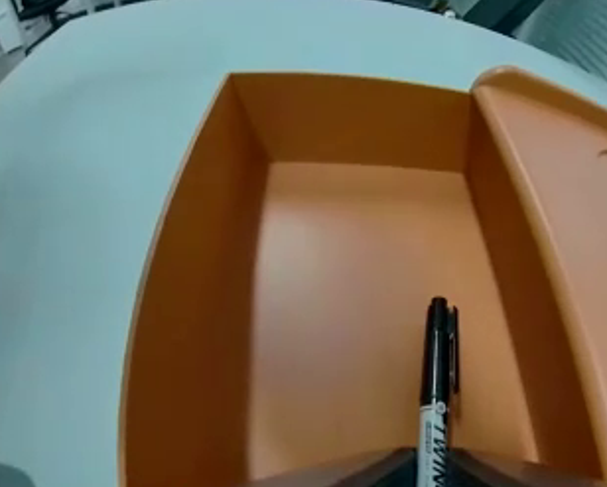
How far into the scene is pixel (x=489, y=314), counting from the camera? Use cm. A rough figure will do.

12 cm

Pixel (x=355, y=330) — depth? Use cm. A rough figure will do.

12 cm

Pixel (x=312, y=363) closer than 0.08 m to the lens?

nope

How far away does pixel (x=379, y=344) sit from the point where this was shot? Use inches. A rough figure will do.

5 in

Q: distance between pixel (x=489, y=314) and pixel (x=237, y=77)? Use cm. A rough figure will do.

17 cm

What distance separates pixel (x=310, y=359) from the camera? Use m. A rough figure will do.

0.12 m

